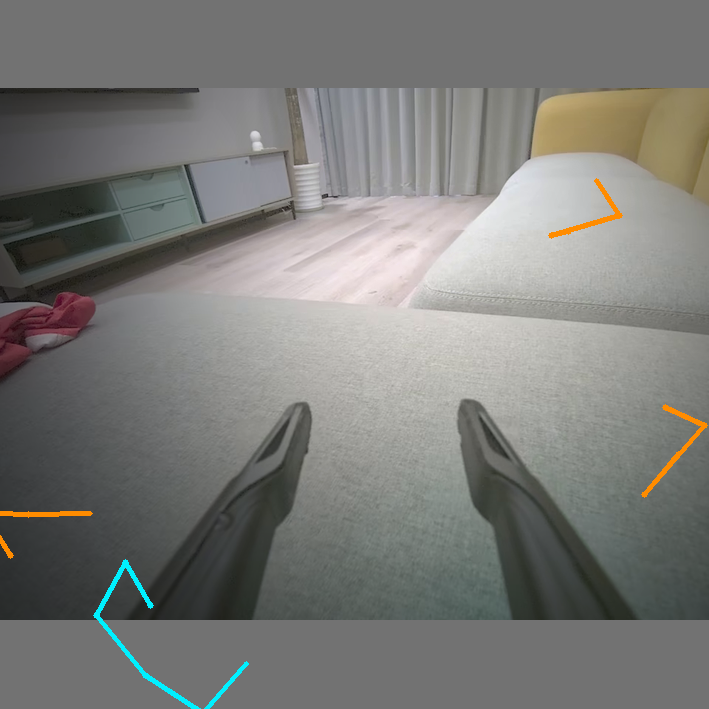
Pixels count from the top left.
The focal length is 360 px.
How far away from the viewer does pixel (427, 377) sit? 24.7 centimeters
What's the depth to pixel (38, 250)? 172.4 centimeters
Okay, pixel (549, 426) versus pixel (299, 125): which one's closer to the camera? pixel (549, 426)
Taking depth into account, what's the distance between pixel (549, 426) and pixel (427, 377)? 8.4 centimeters
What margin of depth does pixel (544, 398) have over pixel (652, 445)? 4.2 centimeters
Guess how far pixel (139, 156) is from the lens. 227.5 centimeters
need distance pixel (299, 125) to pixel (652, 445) 358.6 centimeters
